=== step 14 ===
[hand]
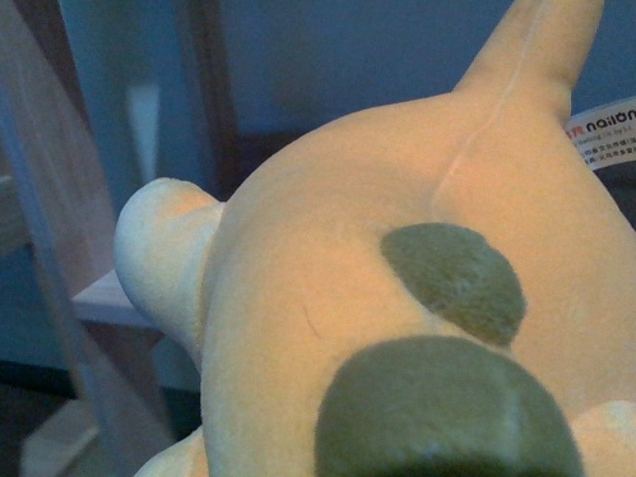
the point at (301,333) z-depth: 2.6 in
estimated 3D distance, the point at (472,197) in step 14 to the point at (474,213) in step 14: 0.2 in
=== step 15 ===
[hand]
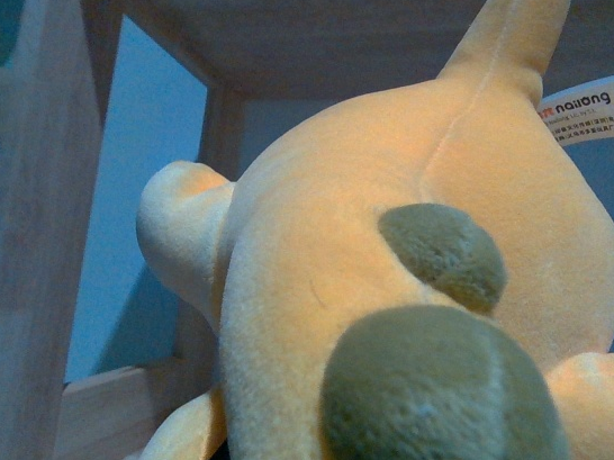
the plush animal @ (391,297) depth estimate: 2.6 in
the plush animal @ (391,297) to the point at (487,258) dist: 0.7 in
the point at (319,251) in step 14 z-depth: 2.9 in
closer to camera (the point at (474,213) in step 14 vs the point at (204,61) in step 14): the point at (474,213) in step 14
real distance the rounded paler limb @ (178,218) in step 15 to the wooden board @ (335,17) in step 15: 12.3 in
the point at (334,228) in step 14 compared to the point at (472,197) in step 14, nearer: the point at (334,228) in step 14
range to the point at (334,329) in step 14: 2.5 in
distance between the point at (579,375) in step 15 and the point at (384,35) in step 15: 14.4 in
